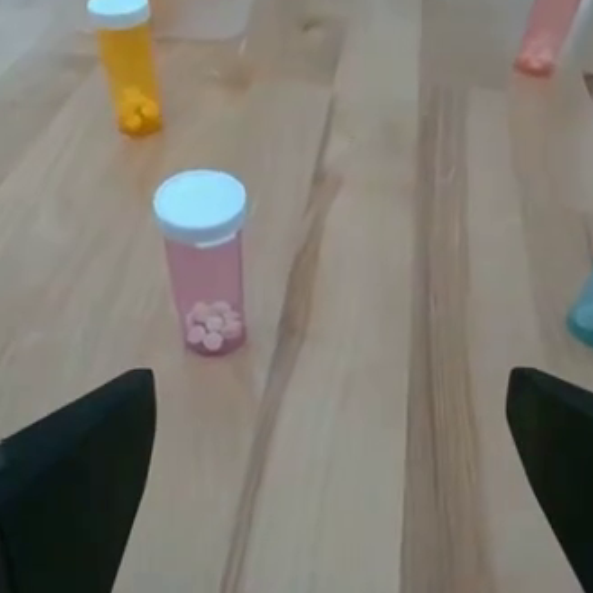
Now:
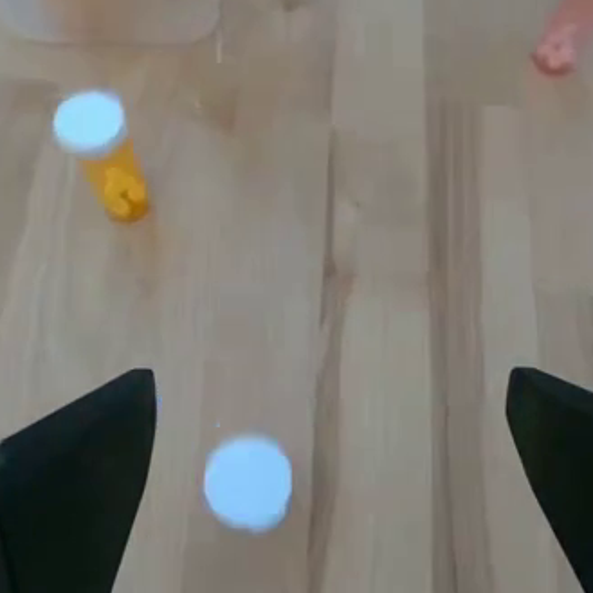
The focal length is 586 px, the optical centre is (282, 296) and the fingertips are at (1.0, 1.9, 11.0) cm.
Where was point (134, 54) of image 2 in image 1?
[171, 43]
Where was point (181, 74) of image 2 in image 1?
[207, 57]
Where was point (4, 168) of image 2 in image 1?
[36, 101]
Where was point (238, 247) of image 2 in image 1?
[234, 159]
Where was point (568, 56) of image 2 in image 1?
[548, 59]
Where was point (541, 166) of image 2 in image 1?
[526, 128]
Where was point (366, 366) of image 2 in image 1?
[348, 241]
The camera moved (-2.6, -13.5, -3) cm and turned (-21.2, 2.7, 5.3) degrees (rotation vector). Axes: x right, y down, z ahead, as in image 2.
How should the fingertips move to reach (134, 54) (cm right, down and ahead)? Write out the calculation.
Match in image 1: (171, 43)
Lens distortion: small
Corrected for the turn = (171, 43) rotated by (21.2, -2.7, -5.3) degrees = (64, -269)
Parallax in y = -269 − 54 = -323 px
Pixels from centre = -269 − 296 = -565 px
Depth = (focal length × move down − pixels from centre × move ahead) ÷ parallax = (586 × (-13.5) − (-565) × (-3)) ÷ (-323) = (-7911 − 1695) ÷ (-323) = -9606 ÷ (-323) = 29.7 cm
Right of the camera = (x − centre x) × depth ÷ focal length = (134 − 282) × 29.7 ÷ 586 = -7.5 cm
Down from the camera = (y − centre y) × depth ÷ focal length = (54 − 296) × 29.7 ÷ 586 = -12.3 cm
From the fingertips = (right, down, depth) − fingertips = (-7.5, -12.3, 29.7) − (1.0, 1.9, 11.0) = (-8.5, -14.2, 18.7) cm
Between the fingers? no
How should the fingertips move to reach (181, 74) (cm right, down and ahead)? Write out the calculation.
Match in image 1: (207, 57)
Lens distortion: small
Corrected for the turn = (207, 57) rotated by (21.2, -2.7, -5.3) degrees = (114, -249)
Parallax in y = -249 − 74 = -323 px
Pixels from centre = -249 − 296 = -545 px
Depth = (focal length × move down − pixels from centre × move ahead) ÷ parallax = (586 × (-13.5) − (-545) × (-3)) ÷ (-323) = (-7911 − 1635) ÷ (-323) = -9546 ÷ (-323) = 29.6 cm
Right of the camera = (x − centre x) × depth ÷ focal length = (181 − 282) × 29.6 ÷ 586 = -5.1 cm
Down from the camera = (y − centre y) × depth ÷ focal length = (74 − 296) × 29.6 ÷ 586 = -11.2 cm
From the fingertips = (right, down, depth) − fingertips = (-5.1, -11.2, 29.6) − (1.0, 1.9, 11.0) = (-6.1, -13.1, 18.6) cm
Between the fingers? no
